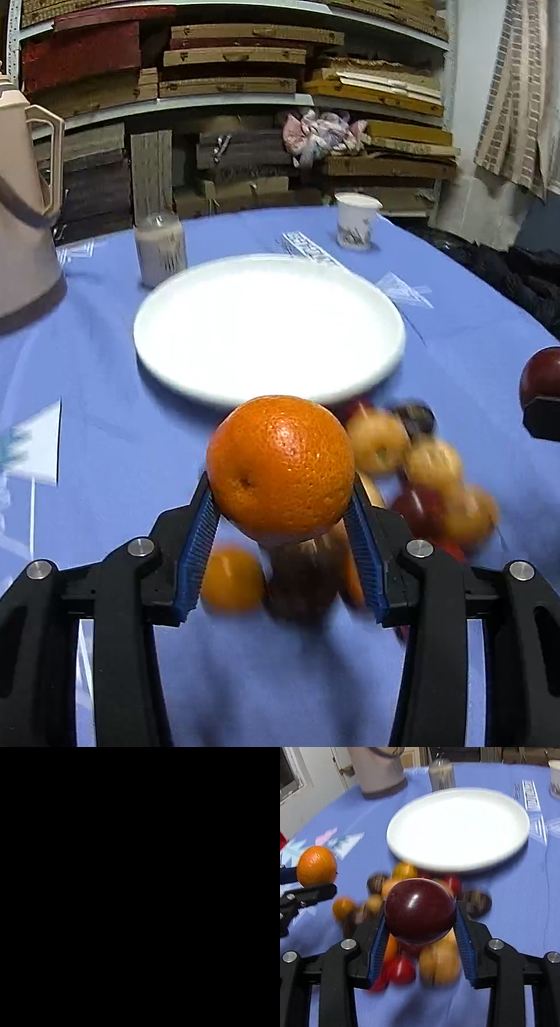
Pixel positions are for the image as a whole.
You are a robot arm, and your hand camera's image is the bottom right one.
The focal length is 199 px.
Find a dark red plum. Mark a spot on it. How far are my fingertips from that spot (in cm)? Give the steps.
Where the fingertips would meet: at (423, 912), depth ≈ 12.9 cm
Dark red plum: at (420, 910), depth ≈ 9.4 cm
Ahead = object depth − fingertip depth = 9.4 − 12.9 = -3.5 cm
Right of the fingertips ≈ -0.2 cm
Down from the fingertips ≈ -1.1 cm
Total distance = √(ahead² + right² + down²) = √((-3.5)² + (-0.2)² + (-1.1)²) = 3.7 cm
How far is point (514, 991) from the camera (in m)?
0.05
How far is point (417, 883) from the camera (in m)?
0.11
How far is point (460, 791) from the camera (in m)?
0.43
